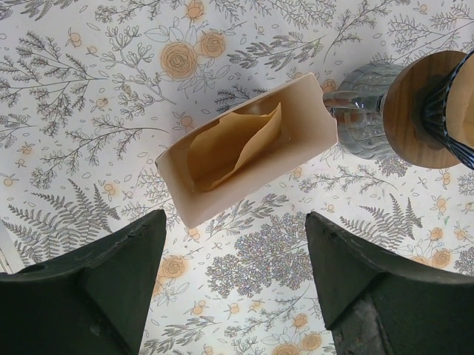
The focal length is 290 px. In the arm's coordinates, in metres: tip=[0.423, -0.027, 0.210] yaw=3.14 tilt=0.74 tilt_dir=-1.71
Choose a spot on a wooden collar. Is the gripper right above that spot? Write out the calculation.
Wooden collar: pixel (415, 110)
Going straight down, the gripper lands at: (220, 186)
Gap right in the picture ~ 0.164 m
Gap up in the picture ~ 0.067 m
Picture right, in the arm's axes = (cos(yaw), sin(yaw)) = (cos(3.14), sin(3.14)) = (-1.000, 0.002)
Picture up, in the arm's axes = (-sin(yaw), cos(yaw)) = (-0.002, -1.000)
Move = gap right * picture right + gap up * picture up = 0.164 * (-1.000, 0.002) + 0.067 * (-0.002, -1.000) = (-0.164, -0.067) m
Target = tip + move = (0.423, -0.027) + (-0.164, -0.067) = (0.259, -0.094) m
Distance to move = sqrt((-0.164)**2 + (-0.067)**2) = 0.177 m
Lined up (within 0.02 m)? 0.177 >= 0.02, so no
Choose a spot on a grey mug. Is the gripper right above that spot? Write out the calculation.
Grey mug: pixel (366, 110)
Going straight down, the gripper lands at: (220, 186)
Gap right in the picture ~ 0.137 m
Gap up in the picture ~ 0.069 m
Picture right, in the arm's axes = (cos(yaw), sin(yaw)) = (cos(3.14), sin(3.14)) = (-1.000, 0.002)
Picture up, in the arm's axes = (-sin(yaw), cos(yaw)) = (-0.002, -1.000)
Move = gap right * picture right + gap up * picture up = 0.137 * (-1.000, 0.002) + 0.069 * (-0.002, -1.000) = (-0.137, -0.069) m
Target = tip + move = (0.423, -0.027) + (-0.137, -0.069) = (0.286, -0.096) m
Distance to move = sqrt((-0.137)**2 + (-0.069)**2) = 0.153 m
Lined up (within 0.02 m)? 0.153 >= 0.02, so no
